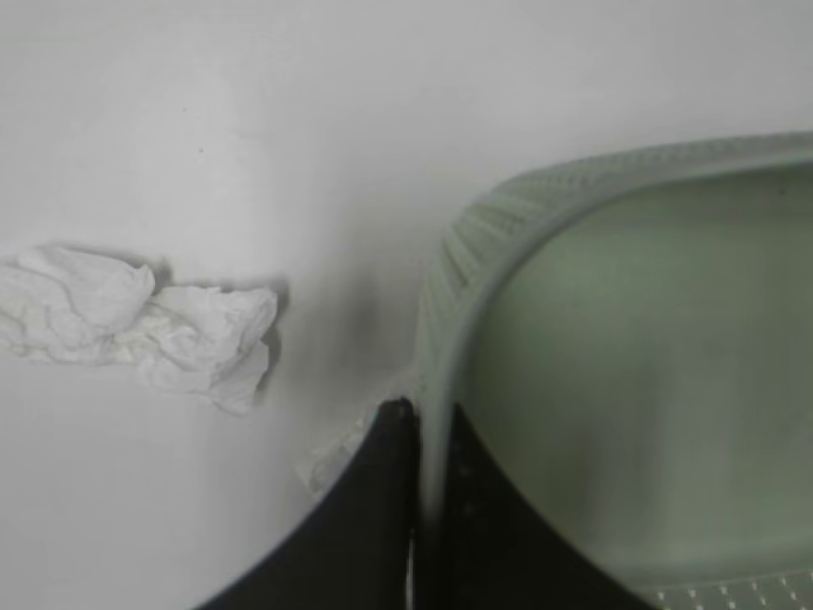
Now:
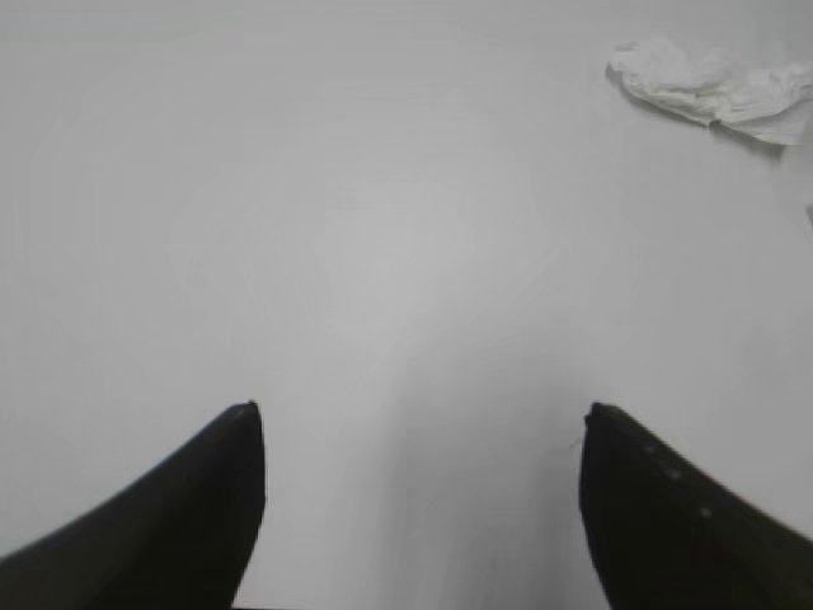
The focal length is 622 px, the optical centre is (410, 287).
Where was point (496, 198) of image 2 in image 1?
out of view
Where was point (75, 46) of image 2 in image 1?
out of view
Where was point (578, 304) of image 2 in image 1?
out of view
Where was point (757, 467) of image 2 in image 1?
out of view
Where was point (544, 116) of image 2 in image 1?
out of view
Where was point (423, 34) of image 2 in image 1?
out of view
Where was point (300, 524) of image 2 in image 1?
out of view
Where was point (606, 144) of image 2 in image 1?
out of view
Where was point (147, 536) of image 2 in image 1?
on the gripper
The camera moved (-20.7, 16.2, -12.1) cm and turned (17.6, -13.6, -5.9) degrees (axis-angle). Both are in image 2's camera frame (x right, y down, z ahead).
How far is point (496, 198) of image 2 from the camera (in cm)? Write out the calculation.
Same point in image 1: out of view, so can't triangulate
Estimated depth: about 33.9 cm
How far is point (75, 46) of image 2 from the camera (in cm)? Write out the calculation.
Same point in image 1: out of view, so can't triangulate
Estimated depth: about 36.5 cm
